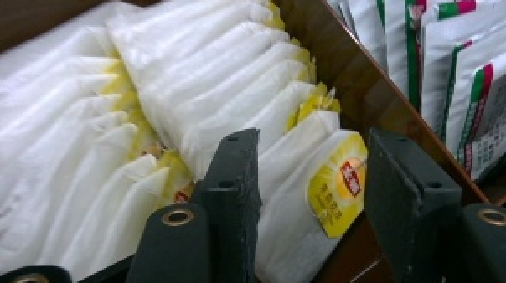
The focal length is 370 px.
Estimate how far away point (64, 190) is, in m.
0.101
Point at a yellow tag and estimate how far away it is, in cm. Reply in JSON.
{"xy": [335, 186], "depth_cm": 12.6}
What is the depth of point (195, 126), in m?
0.112
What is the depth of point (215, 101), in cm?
11.5
